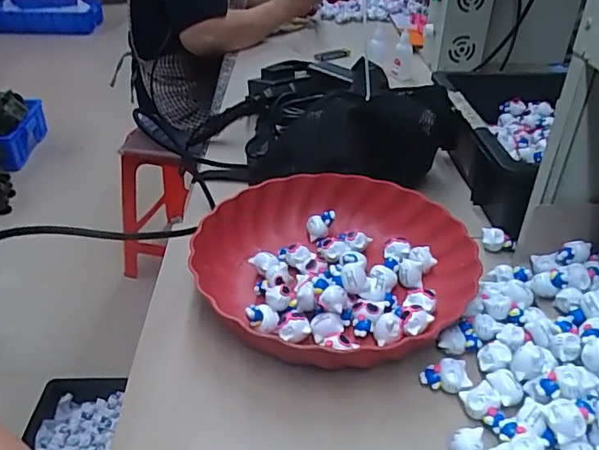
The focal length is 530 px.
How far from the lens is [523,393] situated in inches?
14.87

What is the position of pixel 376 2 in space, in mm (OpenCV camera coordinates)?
(237, -681, 1632)

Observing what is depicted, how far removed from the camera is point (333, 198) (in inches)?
22.26

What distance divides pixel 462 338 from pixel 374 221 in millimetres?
173

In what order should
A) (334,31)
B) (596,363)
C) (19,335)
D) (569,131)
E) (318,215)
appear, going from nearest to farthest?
(596,363), (569,131), (318,215), (334,31), (19,335)

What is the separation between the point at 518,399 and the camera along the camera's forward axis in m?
0.377

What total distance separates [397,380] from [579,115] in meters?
0.255

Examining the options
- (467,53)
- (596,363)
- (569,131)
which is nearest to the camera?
(596,363)

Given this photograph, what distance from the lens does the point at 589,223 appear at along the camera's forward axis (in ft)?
1.564

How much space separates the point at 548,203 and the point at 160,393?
354 mm

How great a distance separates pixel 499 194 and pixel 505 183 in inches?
0.99

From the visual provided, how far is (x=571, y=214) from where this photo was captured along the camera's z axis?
1.542 ft

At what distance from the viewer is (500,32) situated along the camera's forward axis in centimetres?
95.8

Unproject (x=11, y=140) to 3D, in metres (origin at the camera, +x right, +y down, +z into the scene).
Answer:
(-1.272, -0.374, 2.419)

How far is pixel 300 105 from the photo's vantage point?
0.640 metres

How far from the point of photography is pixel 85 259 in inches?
69.80

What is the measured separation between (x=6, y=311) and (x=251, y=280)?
5.064ft

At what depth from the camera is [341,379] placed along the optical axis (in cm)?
40.2

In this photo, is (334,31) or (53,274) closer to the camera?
(334,31)

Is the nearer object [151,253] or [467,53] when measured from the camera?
[467,53]

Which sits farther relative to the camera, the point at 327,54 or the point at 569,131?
the point at 327,54

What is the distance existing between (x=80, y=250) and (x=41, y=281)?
0.159 m

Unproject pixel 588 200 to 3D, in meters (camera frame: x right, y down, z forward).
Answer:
(0.254, -0.021, 0.460)
